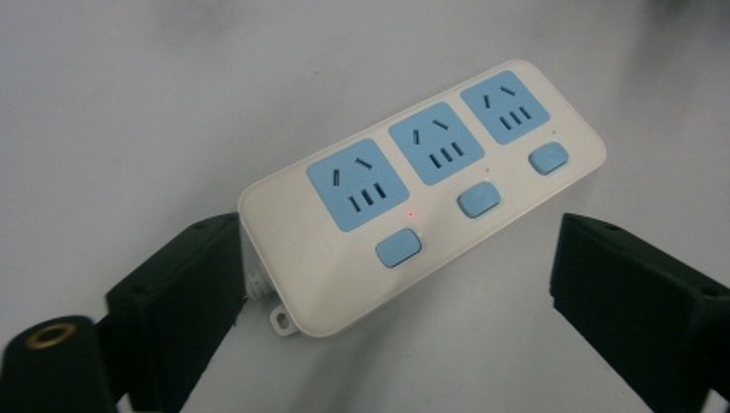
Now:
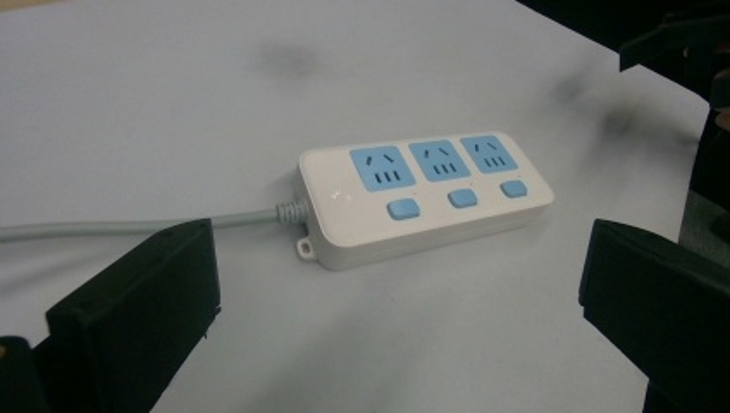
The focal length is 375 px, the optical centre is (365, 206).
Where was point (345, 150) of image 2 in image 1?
[299, 169]
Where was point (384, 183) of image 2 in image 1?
[365, 209]
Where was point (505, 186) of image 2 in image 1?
[535, 158]
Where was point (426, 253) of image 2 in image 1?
[441, 274]
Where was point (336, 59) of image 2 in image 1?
out of view
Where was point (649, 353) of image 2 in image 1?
on the gripper
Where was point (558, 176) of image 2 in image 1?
[602, 91]
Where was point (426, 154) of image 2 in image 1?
[415, 137]
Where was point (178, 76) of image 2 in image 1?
[50, 92]
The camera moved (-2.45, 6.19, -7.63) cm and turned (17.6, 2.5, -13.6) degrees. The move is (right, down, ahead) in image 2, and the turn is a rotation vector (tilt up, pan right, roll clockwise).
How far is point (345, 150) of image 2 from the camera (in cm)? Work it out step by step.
In image 1: (299, 169)
Lens distortion: small
With the camera's turn undone = (299, 169) rotated by (-17.6, -2.5, 13.6) degrees = (278, 268)
Parallax in y = 268 - 150 = 118 px
Pixels from centre = 268 - 206 = 62 px
Depth = (focal length · move down - pixels from centre · move ahead) / parallax = (375 · 6.19 - 62 · (-7.63)) / 118 = (2321.25 - (-473.06)) / 118 = 2794.31 / 118 = 23.7 cm
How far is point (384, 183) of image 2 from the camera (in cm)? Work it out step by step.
In image 1: (365, 209)
Lens distortion: small
With the camera's turn undone = (365, 209) rotated by (-17.6, -2.5, 13.6) degrees = (333, 325)
Parallax in y = 325 - 183 = 142 px
Pixels from centre = 325 - 206 = 119 px
Depth = (focal length · move down - pixels from centre · move ahead) / parallax = (375 · 6.19 - 119 · (-7.63)) / 142 = (2321.25 - (-907.97)) / 142 = 3229.22 / 142 = 22.7 cm
